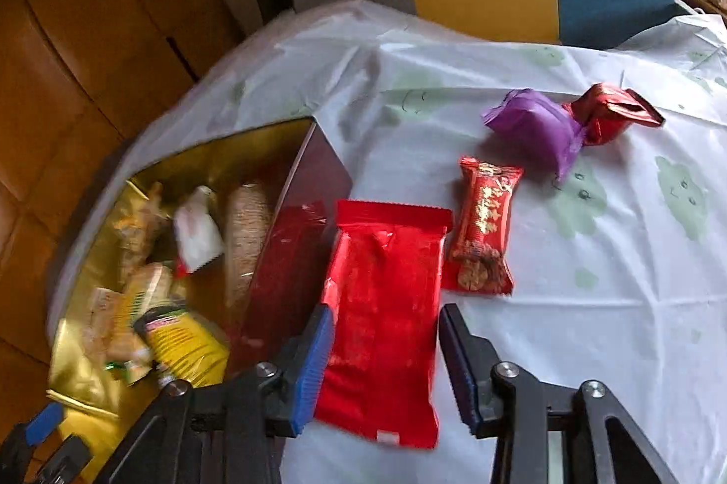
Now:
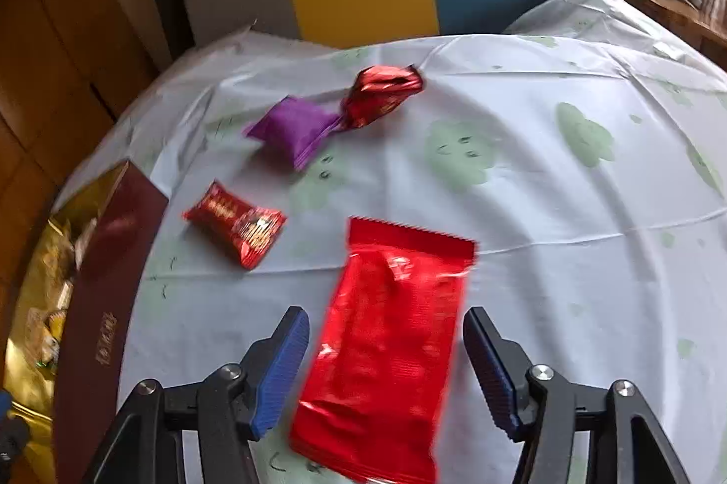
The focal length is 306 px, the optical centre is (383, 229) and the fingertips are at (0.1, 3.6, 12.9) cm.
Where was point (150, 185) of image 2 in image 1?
[332, 152]
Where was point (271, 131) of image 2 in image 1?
[524, 127]
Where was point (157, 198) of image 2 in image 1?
[342, 174]
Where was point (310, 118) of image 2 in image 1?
[563, 123]
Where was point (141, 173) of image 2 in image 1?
[323, 136]
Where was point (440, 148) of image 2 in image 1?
[671, 189]
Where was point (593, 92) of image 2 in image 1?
out of view
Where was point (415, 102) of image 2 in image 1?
[635, 130]
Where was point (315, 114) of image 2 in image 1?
[565, 120]
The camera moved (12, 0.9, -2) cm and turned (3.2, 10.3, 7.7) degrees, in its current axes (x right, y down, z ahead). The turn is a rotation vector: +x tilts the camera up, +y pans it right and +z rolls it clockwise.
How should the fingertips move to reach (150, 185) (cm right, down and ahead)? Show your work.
Match in image 1: (332, 152)
Lens distortion: too large to triangulate
Depth by eye ≈ 18.5 cm
Right of the camera ≈ -18.1 cm
Down from the camera ≈ -3.4 cm
From the fingertips = (right, down, depth) − fingertips = (-18.1, -3.4, 18.5) − (0.1, 3.6, 12.9) = (-18.2, -7.0, 5.6) cm
Would closing now pinch that exact spot? no
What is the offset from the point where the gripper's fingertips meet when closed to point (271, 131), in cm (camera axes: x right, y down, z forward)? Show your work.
Match in image 1: (524, 127)
Lens distortion: too large to triangulate
Depth by eye ≈ 18.9 cm
Right of the camera ≈ -7.6 cm
Down from the camera ≈ -6.6 cm
From the fingertips = (right, down, depth) − fingertips = (-7.6, -6.6, 18.9) − (0.1, 3.6, 12.9) = (-7.7, -10.2, 6.0) cm
Would closing now pinch that exact spot? no
